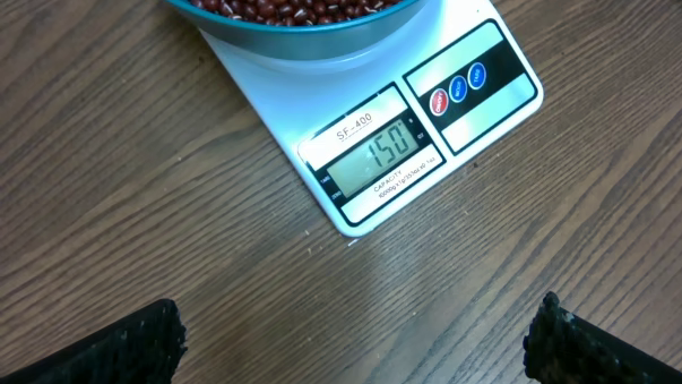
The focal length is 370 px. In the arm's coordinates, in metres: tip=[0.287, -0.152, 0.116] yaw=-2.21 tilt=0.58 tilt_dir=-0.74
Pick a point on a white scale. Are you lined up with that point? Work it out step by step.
White scale: pixel (380, 116)
Going straight down, the gripper lands at: (347, 272)
Error right in the image ≈ 0.016 m
Error up in the image ≈ 0.089 m
Image right, in the arm's axes = (cos(yaw), sin(yaw)) = (cos(-2.21), sin(-2.21)) = (-0.597, -0.803)
Image up, in the arm's axes = (-sin(yaw), cos(yaw)) = (0.803, -0.597)
Move = error right × image right + error up × image up = 0.016 × (-0.597, -0.803) + 0.089 × (0.803, -0.597) = (0.062, -0.066) m
Target = tip + move = (0.287, -0.152) + (0.062, -0.066) = (0.349, -0.218) m
Distance to move = √(0.062² + (-0.066)²) = 0.091 m
Lined up (within 0.02 m)? 0.091 ≥ 0.02, so no
